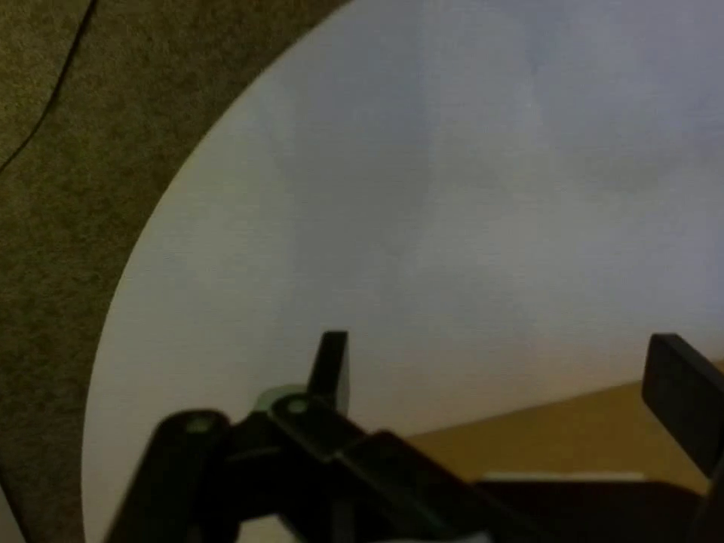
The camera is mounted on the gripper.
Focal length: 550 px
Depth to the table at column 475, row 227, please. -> 49.9cm.
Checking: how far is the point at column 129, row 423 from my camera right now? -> 66.4cm.
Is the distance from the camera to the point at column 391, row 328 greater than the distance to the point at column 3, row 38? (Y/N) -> N.
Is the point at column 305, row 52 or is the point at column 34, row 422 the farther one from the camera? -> The point at column 34, row 422.
